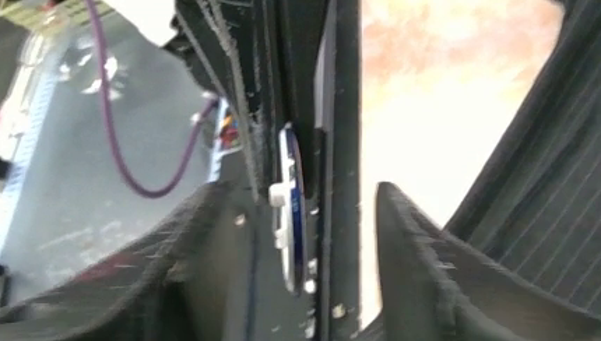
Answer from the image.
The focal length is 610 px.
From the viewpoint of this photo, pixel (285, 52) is 0.153m away.
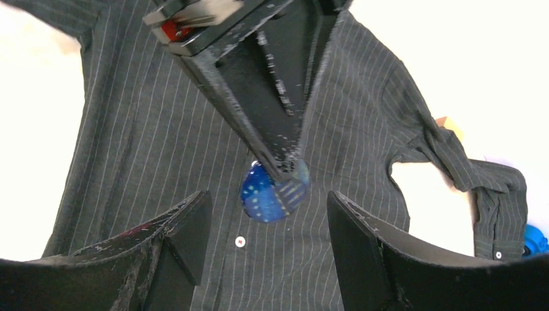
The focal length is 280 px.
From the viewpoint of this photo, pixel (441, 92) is 0.521m away.
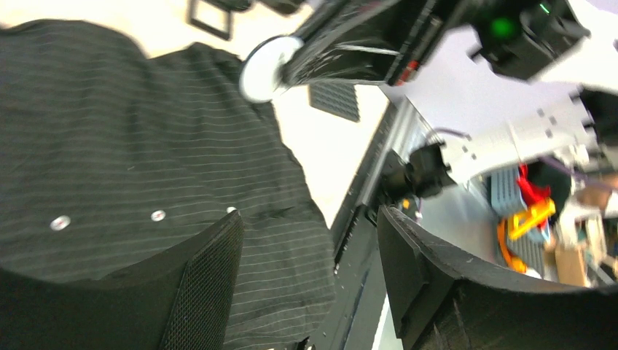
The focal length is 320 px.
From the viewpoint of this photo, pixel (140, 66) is 0.378m away.
